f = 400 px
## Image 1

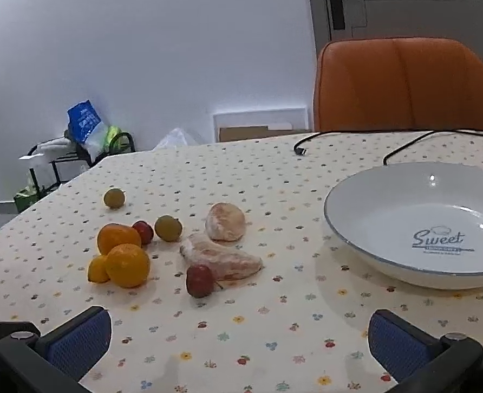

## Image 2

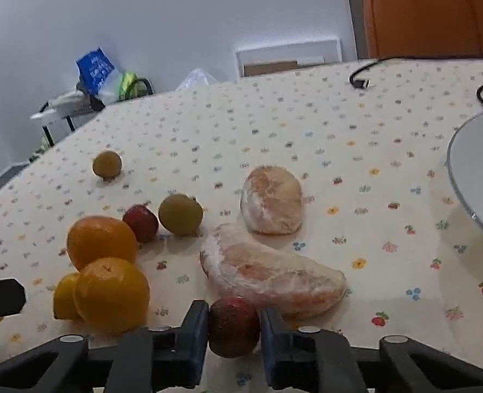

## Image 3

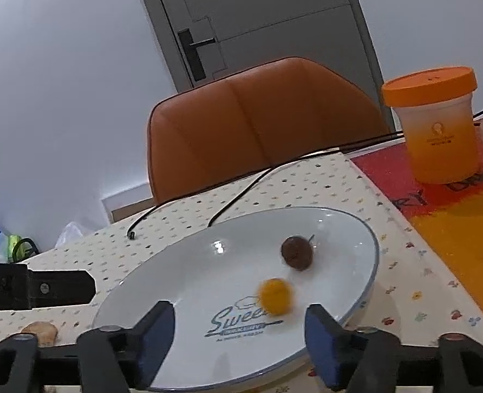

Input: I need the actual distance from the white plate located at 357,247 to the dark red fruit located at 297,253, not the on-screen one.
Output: 5.0 cm
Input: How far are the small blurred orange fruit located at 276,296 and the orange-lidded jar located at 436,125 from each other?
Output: 23.6 cm
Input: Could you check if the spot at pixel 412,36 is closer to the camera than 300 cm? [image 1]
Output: yep
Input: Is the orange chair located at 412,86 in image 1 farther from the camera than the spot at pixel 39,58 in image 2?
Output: nope
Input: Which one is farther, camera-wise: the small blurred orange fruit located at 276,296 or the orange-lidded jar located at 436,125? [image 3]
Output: the orange-lidded jar
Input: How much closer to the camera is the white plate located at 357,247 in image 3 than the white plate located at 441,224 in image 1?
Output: 8.0 cm
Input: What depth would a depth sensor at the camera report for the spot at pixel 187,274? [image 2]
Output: 22.4 cm
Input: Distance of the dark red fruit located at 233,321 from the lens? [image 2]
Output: 12.7 cm
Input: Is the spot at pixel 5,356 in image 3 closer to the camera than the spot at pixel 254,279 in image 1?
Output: yep
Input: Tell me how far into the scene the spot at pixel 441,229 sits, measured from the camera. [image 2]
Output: 20.4 cm
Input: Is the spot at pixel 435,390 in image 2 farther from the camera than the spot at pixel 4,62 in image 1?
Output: nope
